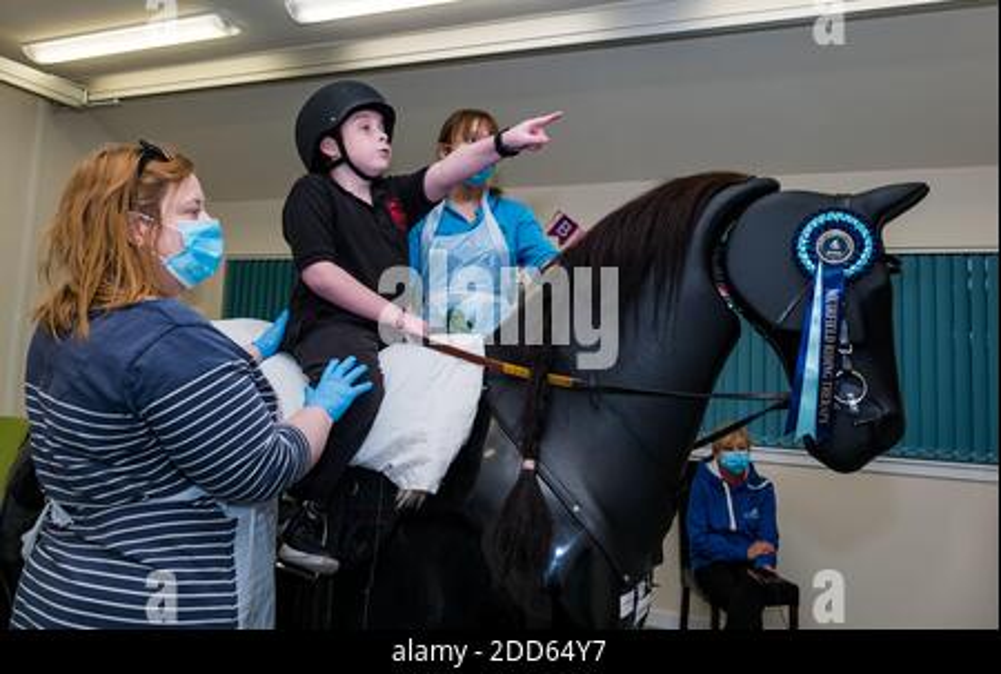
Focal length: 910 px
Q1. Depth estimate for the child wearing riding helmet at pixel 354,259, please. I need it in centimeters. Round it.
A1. about 222 cm

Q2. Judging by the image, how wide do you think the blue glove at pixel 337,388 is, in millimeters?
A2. about 86 mm

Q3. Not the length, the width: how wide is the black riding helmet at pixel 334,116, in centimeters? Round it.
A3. about 24 cm

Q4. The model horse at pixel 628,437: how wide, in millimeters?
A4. about 489 mm

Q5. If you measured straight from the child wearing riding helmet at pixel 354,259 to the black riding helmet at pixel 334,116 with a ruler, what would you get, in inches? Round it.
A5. about 14 in

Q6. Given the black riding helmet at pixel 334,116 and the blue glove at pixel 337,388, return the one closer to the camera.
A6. the blue glove

